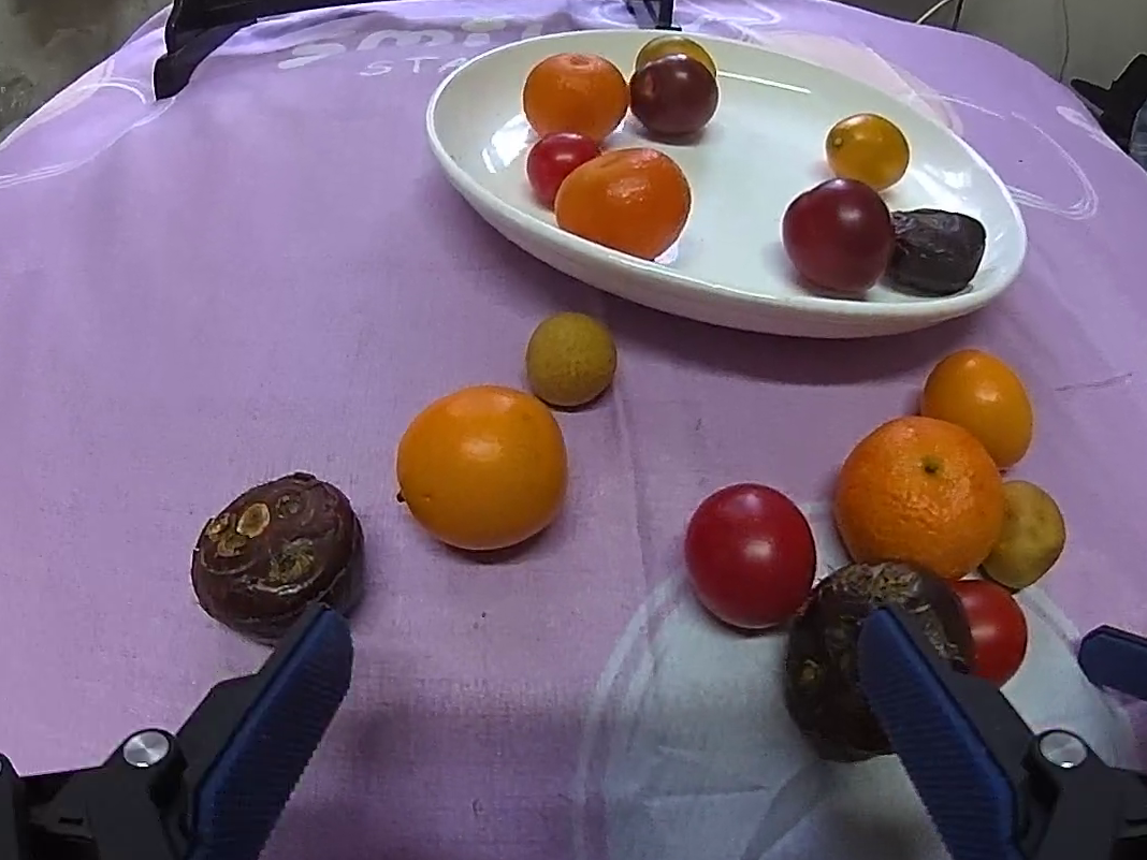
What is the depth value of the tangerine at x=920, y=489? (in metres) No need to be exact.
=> About 0.14 metres.
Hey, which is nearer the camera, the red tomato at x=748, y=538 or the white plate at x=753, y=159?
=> The red tomato.
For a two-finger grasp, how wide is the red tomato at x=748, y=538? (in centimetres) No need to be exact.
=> About 3 centimetres.
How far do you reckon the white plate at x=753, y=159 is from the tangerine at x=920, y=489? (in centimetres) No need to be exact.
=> About 20 centimetres.
